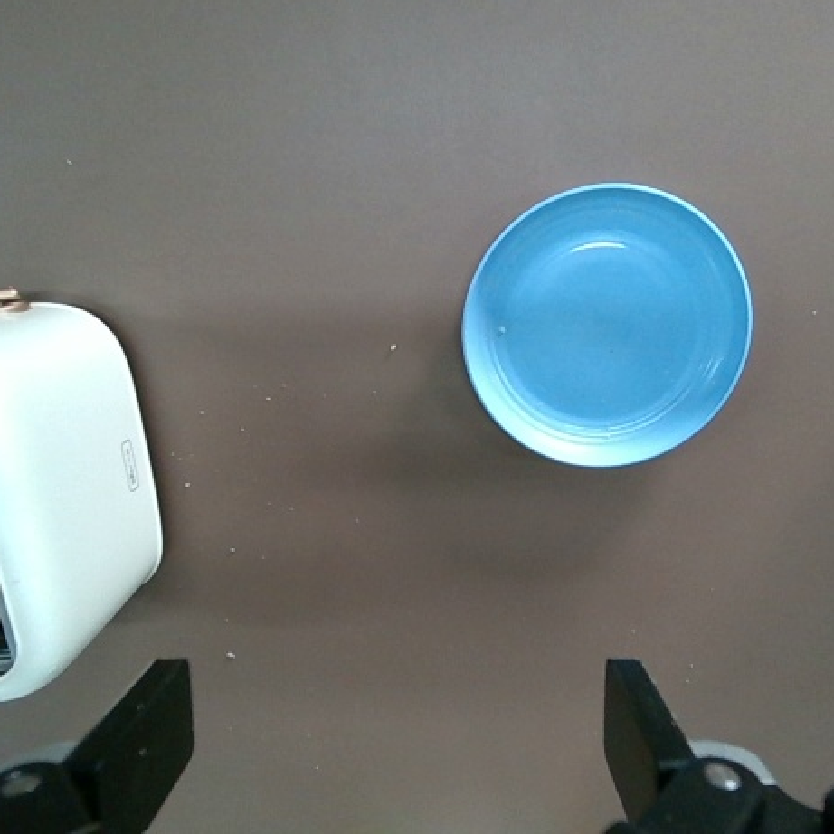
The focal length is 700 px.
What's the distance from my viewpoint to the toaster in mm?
Approximately 378 millimetres
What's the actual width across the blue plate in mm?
Approximately 197 millimetres
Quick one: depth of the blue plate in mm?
Approximately 497 millimetres
